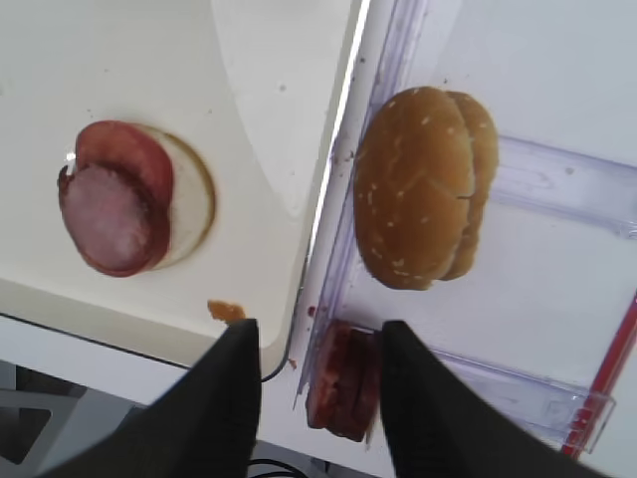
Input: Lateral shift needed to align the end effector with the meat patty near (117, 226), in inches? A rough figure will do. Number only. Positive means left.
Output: +4
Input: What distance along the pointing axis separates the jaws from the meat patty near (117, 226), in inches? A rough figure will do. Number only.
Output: 6
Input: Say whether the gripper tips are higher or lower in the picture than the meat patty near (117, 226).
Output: lower
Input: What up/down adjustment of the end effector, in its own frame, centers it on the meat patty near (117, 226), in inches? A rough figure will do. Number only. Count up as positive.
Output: -1
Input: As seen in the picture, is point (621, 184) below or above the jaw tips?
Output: above
